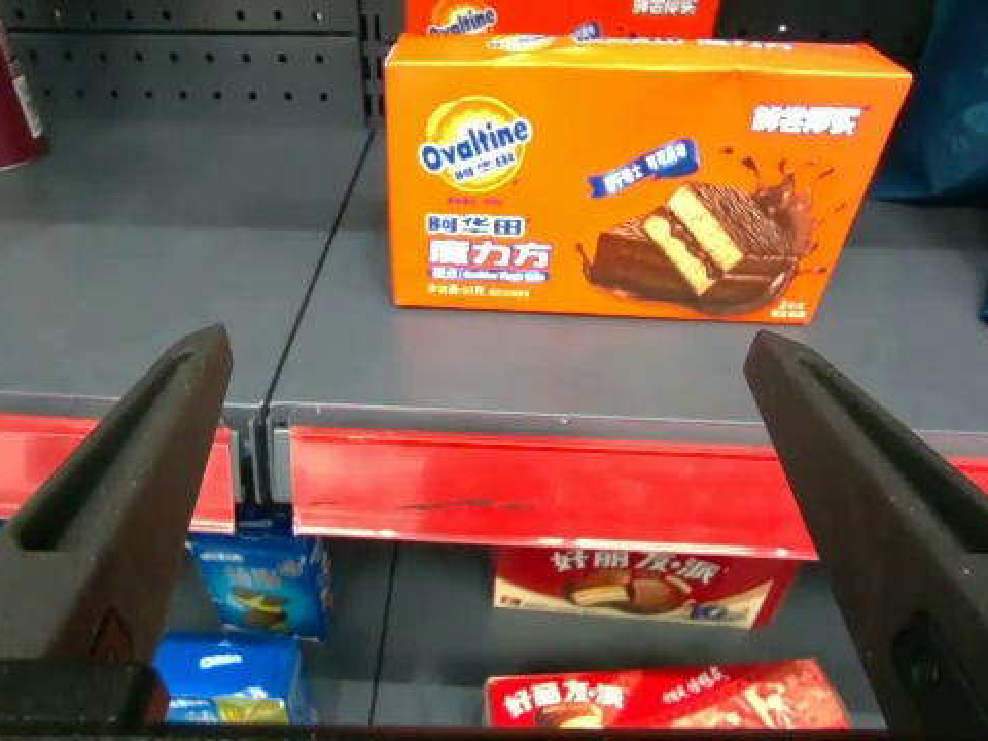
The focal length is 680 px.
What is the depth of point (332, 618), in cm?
63.2
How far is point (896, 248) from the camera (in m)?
0.329
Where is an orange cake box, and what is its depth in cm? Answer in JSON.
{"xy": [645, 175], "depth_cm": 24.8}
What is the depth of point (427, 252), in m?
0.273
